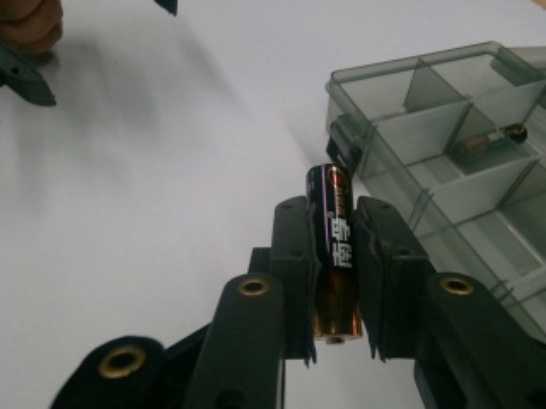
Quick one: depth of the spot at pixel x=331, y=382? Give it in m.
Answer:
Roughly 0.151 m.
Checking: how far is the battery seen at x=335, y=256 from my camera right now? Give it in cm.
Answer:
Roughly 8.9 cm.
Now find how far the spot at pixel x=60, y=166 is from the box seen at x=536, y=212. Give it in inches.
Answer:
Roughly 10.5 in.
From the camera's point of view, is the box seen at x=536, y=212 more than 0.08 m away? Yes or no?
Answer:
Yes.
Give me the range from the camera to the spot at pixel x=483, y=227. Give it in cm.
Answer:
Roughly 19.5 cm.
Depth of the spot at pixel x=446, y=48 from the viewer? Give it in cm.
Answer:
Roughly 31.5 cm.
